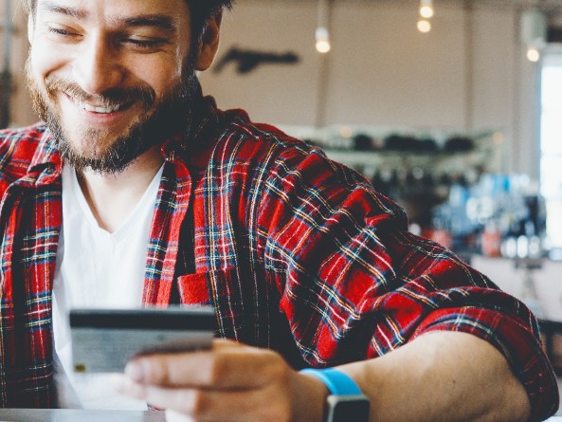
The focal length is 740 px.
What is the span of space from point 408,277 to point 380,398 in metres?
0.25

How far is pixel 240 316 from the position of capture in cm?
110

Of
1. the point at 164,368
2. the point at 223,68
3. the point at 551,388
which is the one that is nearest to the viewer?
the point at 164,368

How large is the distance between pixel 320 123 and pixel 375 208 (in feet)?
21.4

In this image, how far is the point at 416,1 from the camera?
7452 mm

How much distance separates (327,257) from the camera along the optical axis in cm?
100

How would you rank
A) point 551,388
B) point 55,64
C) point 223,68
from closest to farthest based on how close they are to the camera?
point 551,388 → point 55,64 → point 223,68

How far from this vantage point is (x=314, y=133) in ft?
24.4

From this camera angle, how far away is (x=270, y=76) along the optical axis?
24.3ft

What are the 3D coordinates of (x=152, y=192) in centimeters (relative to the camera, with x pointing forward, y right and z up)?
(117, -20, 3)

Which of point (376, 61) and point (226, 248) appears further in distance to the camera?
point (376, 61)

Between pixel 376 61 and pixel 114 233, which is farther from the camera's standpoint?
pixel 376 61

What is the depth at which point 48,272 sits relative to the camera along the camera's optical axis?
1.11 metres

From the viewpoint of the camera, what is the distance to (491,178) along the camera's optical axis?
6.29 metres

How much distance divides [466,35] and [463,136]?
1.00m

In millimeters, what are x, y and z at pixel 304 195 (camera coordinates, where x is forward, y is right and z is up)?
(1050, 33, 21)

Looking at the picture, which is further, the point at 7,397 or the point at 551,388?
the point at 7,397

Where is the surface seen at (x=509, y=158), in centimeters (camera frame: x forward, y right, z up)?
(742, 223, 51)

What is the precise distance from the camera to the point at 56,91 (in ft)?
3.57

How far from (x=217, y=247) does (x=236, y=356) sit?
1.91 feet

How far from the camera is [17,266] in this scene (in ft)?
3.64

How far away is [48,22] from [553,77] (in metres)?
7.19

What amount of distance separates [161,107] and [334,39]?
6562 millimetres
